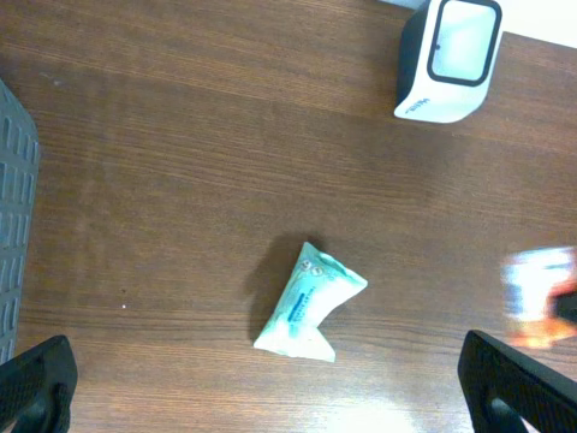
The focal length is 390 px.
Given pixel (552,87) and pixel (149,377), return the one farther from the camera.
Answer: pixel (552,87)
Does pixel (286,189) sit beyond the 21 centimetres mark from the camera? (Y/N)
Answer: Y
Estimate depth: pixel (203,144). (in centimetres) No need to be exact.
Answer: approximately 43 centimetres
